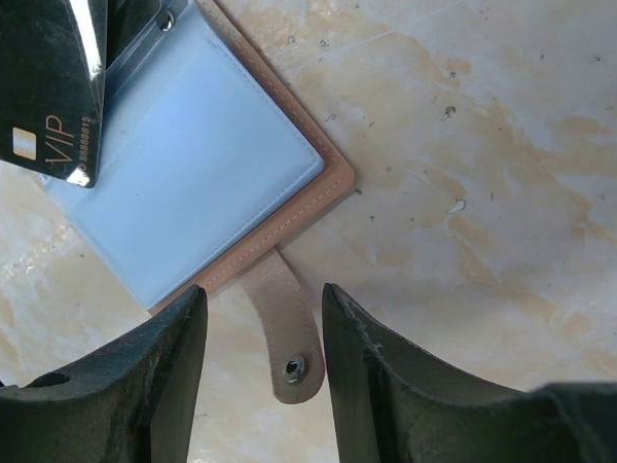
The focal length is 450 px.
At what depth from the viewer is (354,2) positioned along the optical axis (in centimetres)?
13.0

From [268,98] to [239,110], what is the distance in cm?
1.0

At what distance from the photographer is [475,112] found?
0.135 meters

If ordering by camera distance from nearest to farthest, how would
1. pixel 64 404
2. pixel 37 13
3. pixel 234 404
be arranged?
1. pixel 64 404
2. pixel 37 13
3. pixel 234 404

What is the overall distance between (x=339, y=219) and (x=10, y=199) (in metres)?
0.142

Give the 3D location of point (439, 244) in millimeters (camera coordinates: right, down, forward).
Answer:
(44, 4, 153)

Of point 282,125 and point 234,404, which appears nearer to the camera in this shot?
point 282,125

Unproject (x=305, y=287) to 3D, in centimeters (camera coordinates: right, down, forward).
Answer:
(-0.1, 2.1, 16.9)

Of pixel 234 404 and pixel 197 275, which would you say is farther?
pixel 234 404

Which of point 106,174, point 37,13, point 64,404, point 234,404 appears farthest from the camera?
point 234,404

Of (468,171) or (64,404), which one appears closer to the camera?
(64,404)

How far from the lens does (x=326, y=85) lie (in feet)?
0.460

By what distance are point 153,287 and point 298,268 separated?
56 mm

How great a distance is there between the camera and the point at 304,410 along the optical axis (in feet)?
0.629

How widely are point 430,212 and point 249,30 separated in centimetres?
8.2

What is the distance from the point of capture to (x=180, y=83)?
0.138m

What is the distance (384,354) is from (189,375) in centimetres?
5.5

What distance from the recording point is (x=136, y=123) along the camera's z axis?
5.70 inches

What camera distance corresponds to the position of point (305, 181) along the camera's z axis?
0.143m

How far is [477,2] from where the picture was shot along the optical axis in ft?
0.409

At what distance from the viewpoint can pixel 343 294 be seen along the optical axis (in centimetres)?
13.1

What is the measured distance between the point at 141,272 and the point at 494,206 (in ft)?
0.415

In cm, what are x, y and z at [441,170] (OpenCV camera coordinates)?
(4.2, -1.9, 14.3)
